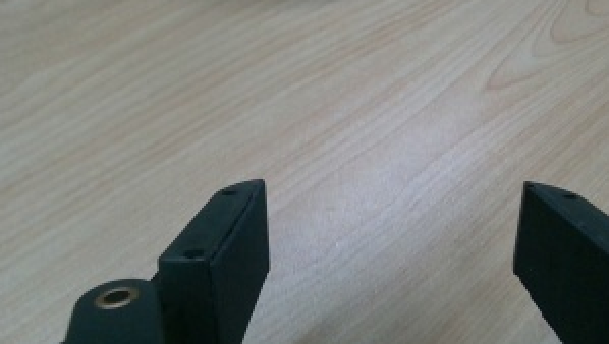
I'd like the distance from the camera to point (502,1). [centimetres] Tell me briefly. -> Looks like 20.7 cm.
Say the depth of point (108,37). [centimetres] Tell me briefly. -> It's roughly 20.6 cm from the lens.
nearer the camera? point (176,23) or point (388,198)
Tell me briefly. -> Point (388,198), by the look of it.
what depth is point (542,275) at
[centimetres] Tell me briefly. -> 8.5 cm.
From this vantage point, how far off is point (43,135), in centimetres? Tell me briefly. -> 17.3 cm or so.
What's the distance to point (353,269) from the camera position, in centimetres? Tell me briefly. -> About 13.1 cm.
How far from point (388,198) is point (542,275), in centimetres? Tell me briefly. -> Estimated: 6.5 cm.
